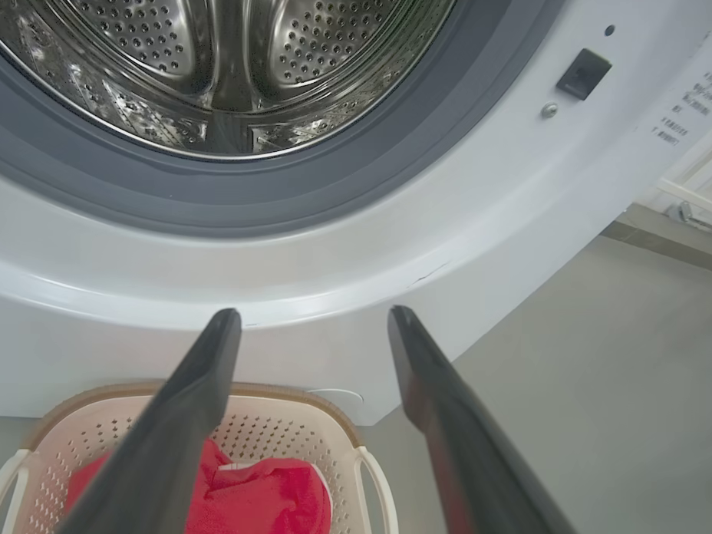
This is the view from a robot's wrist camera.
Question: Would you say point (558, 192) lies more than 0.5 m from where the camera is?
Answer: no

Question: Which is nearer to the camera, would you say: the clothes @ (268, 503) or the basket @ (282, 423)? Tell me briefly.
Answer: The clothes is the nearer one.

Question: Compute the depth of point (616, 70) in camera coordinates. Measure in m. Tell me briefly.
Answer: 0.216 m or so.

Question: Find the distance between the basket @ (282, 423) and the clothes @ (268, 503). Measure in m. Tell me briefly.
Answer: It comes to 0.086 m.

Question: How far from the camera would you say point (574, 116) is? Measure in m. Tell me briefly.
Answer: The camera is 0.231 m from point (574, 116).

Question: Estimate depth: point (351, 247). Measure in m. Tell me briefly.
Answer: It's roughly 0.265 m from the lens.

